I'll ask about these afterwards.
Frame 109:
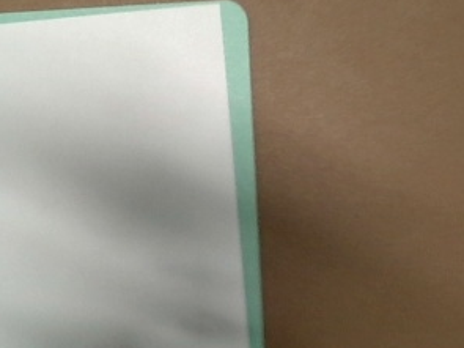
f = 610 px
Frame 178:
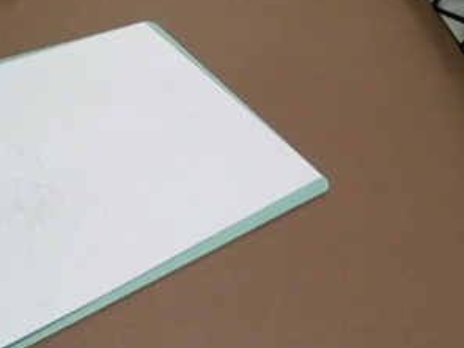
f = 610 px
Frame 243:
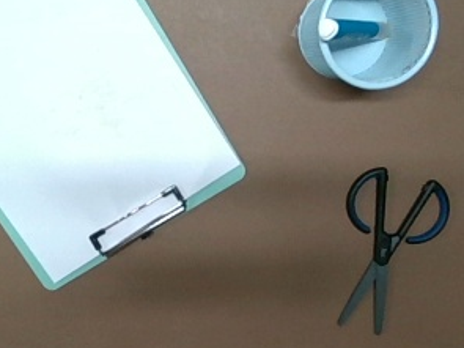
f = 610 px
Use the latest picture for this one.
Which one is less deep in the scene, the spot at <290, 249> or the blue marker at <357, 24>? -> Closer: the blue marker at <357, 24>
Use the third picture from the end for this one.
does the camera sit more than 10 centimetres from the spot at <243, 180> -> Yep
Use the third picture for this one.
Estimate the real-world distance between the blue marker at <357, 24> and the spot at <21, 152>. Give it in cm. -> That's roughly 31.3 centimetres.
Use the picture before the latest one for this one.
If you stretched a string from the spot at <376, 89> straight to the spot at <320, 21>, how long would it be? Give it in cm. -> roughly 10.3 centimetres
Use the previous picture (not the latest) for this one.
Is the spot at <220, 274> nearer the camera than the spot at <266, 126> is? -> Yep
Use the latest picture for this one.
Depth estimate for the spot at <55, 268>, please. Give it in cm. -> Roughly 56.7 centimetres.
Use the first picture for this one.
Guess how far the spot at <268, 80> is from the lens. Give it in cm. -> Close to 25.5 centimetres.
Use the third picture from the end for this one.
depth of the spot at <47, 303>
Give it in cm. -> Its depth is about 25.5 centimetres.
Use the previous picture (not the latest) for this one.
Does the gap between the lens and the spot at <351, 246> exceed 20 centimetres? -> Yep
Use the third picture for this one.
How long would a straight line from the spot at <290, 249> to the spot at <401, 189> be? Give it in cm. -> Looks like 11.9 centimetres.
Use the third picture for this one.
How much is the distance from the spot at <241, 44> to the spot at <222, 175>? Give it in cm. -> Somewhere around 11.9 centimetres.
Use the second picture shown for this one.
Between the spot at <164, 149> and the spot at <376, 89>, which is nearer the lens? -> Pretty sure it's the spot at <164, 149>.
